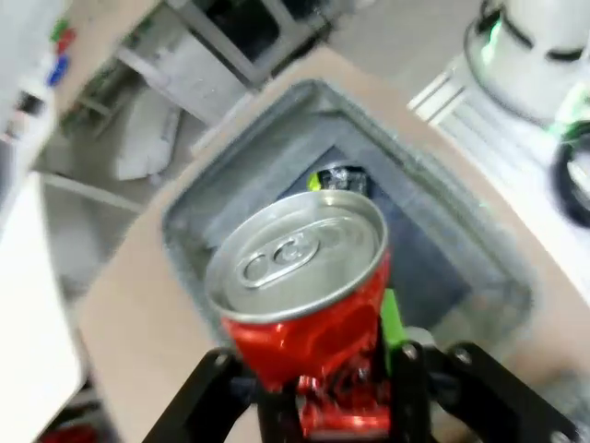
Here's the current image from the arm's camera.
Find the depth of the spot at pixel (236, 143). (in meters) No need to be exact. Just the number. 0.31
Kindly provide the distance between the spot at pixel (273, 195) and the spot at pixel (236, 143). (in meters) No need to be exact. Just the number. 0.07
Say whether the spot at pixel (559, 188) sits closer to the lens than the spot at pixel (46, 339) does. Yes
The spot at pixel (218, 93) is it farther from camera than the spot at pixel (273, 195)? Yes
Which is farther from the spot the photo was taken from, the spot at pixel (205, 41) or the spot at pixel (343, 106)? spot at pixel (205, 41)
